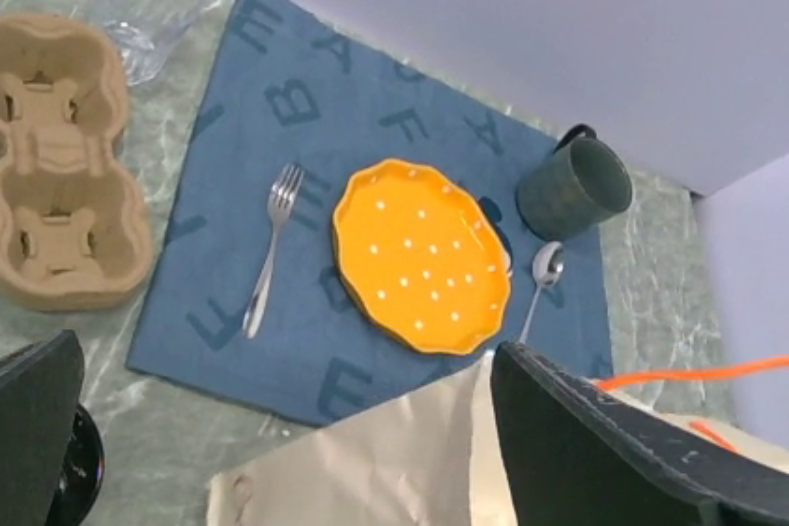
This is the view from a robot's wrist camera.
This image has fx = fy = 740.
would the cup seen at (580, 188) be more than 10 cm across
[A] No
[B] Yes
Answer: A
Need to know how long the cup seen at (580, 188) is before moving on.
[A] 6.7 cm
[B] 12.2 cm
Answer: B
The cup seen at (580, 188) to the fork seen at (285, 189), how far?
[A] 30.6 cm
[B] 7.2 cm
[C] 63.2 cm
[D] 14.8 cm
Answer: A
